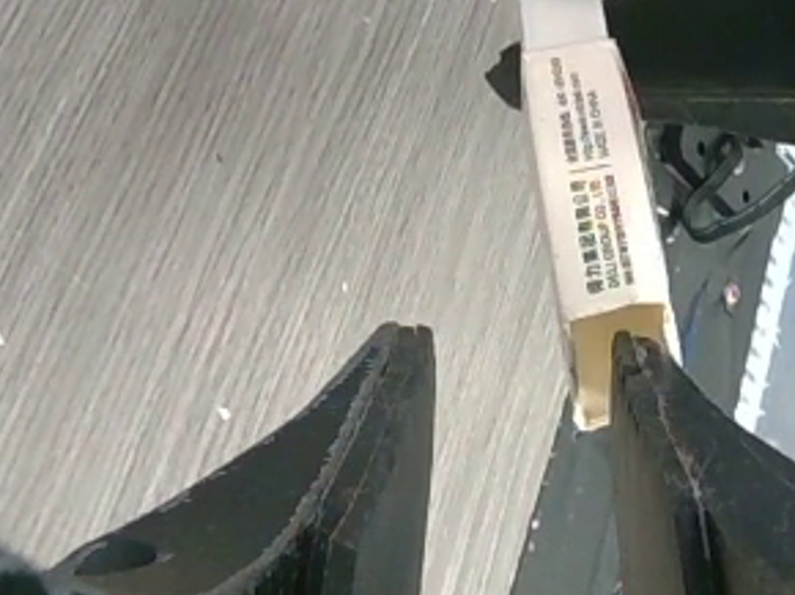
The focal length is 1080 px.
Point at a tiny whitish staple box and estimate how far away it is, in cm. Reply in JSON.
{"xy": [598, 201], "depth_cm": 15.2}
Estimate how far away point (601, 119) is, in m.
0.162
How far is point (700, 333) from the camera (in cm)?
43.7
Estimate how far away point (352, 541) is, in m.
0.079
